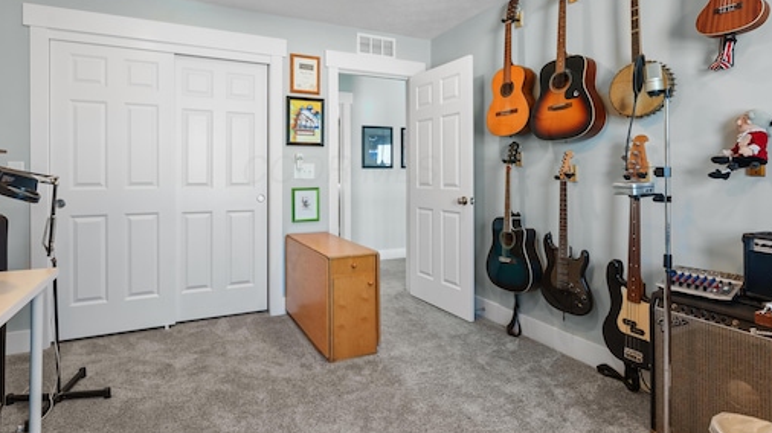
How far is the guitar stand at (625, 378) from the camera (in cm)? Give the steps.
Edges: (597, 365), (640, 389)
Physical size ≈ 25.7 cm
Size in pixels = √((640 − 597)² + (389 − 365)²) = 49 px
Focal length ≈ 400 px
Distance from the camera = focal length × physical size ÷ size in pixels = 400 × 25.7 ÷ 49 = 209.8 cm
